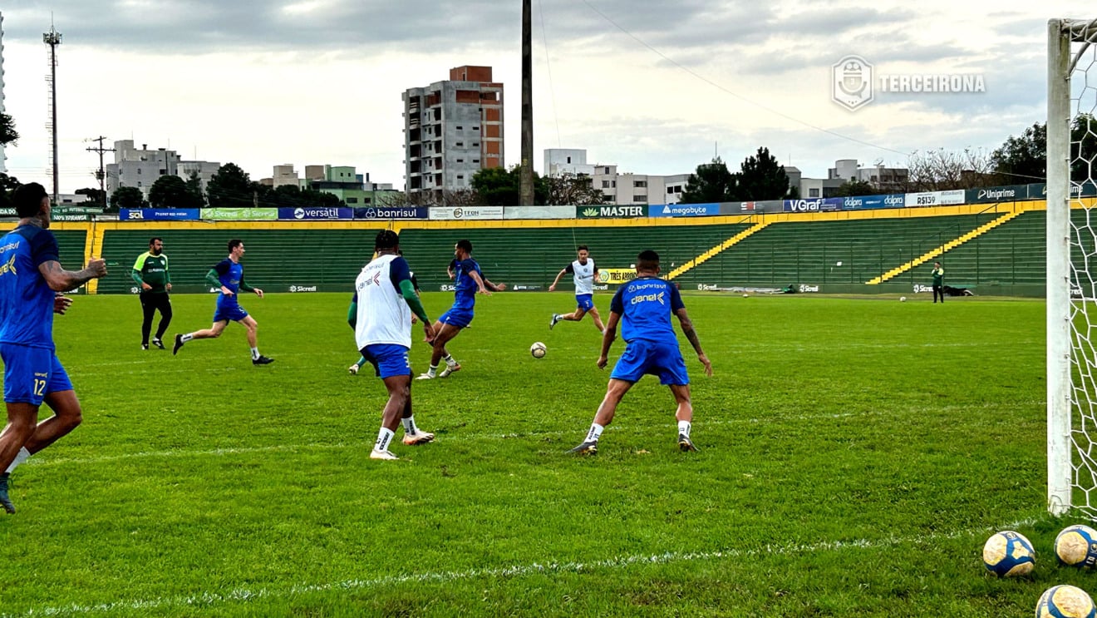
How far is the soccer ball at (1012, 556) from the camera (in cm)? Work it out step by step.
Edge pixels: (982, 553), (1035, 553)
Physical span ≈ 27.4 cm
Span in the image = 1035 - 982 = 53 px
Focal length ≈ 950 px
Distance from the camera = focal length * physical span / span in the image = 950 * 27.4 / 53 = 491.1 cm
